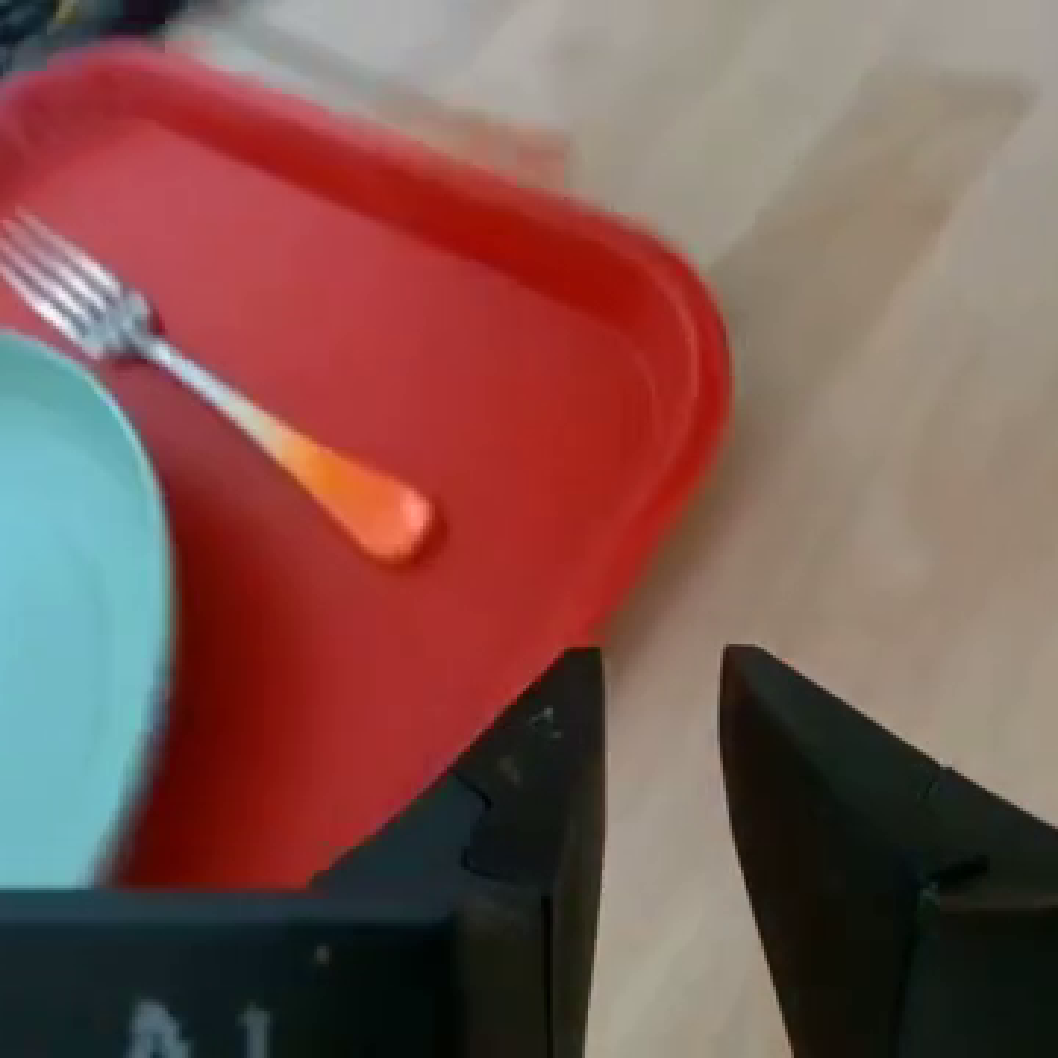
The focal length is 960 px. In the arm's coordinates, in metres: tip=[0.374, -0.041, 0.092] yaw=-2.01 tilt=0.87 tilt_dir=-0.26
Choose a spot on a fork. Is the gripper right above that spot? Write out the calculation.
Fork: pixel (72, 289)
Going straight down, the gripper lands at: (727, 870)
Gap right in the image ≈ -0.216 m
Gap up in the image ≈ 0.207 m
Image right, in the arm's axes = (cos(yaw), sin(yaw)) = (cos(-2.01), sin(-2.01)) = (-0.425, -0.905)
Image up, in the arm's axes = (-sin(yaw), cos(yaw)) = (0.905, -0.425)
Move = gap right * image right + gap up * image up = -0.216 * (-0.425, -0.905) + 0.207 * (0.905, -0.425) = (0.279, 0.108) m
Target = tip + move = (0.374, -0.041) + (0.279, 0.108) = (0.653, 0.067) m
Length of the move = sqrt(0.279^2 + 0.108^2) = 0.299 m
Lined up (within 0.02 m)? 0.299 >= 0.02, so no
